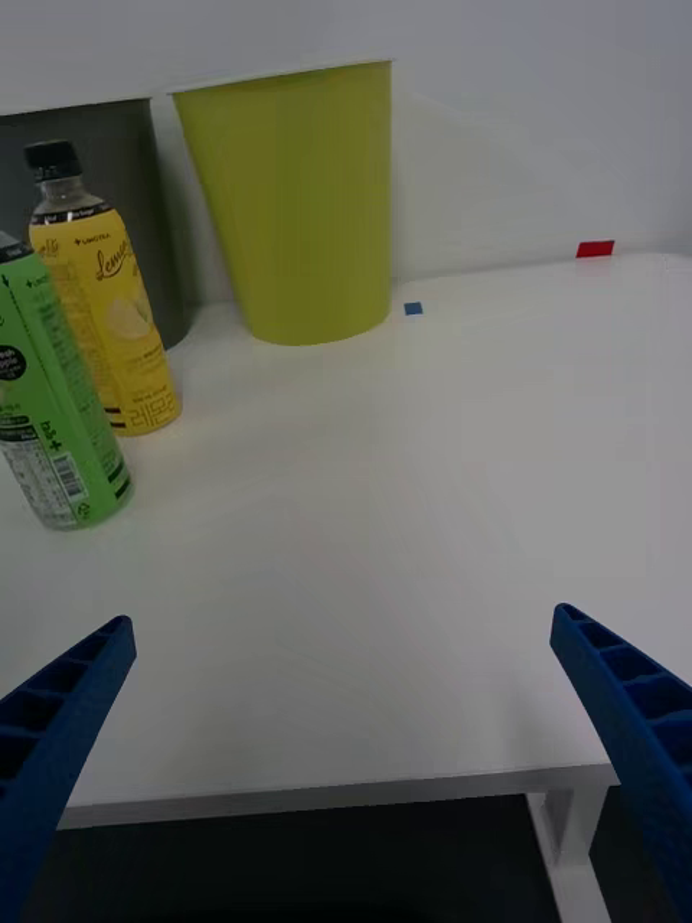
- Before the grasp: does the light green bin @ (303, 204) fit within a 3 in grip aperture? True or false?
= false
- Who's closer to the camera, the leg @ (570, 837) or the light green bin @ (303, 204)?
= light green bin
